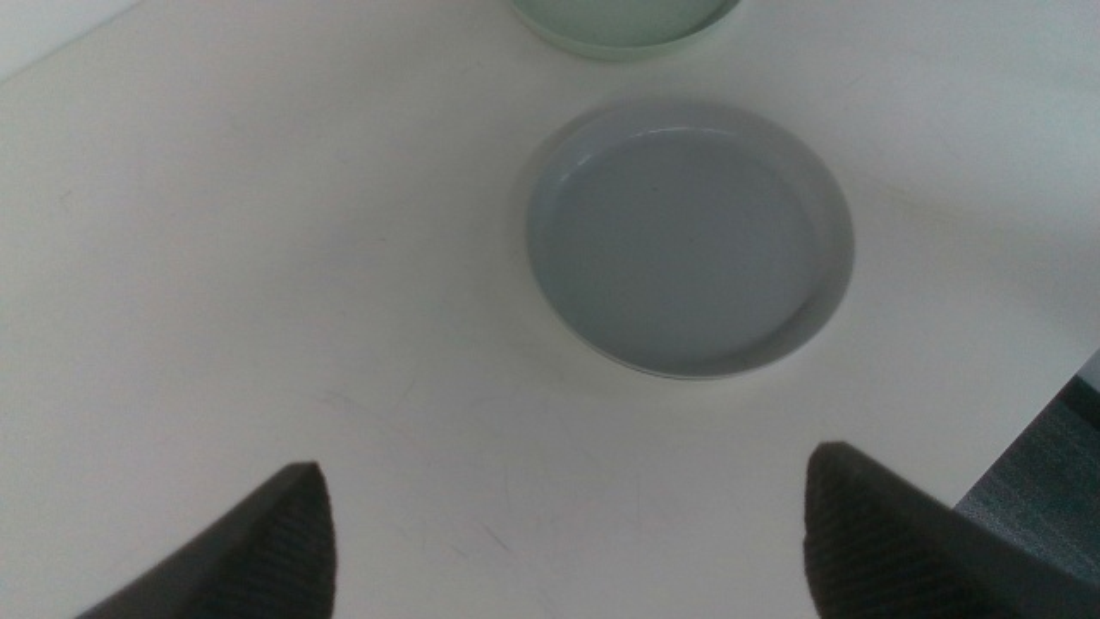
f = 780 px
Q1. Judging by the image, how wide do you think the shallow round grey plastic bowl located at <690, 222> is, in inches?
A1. About 7.1 in, judging by the image.

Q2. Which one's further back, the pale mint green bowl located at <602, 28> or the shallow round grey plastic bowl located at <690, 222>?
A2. The pale mint green bowl, it's more distant.

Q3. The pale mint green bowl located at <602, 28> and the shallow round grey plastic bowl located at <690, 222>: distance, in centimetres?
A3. ~17.1 cm

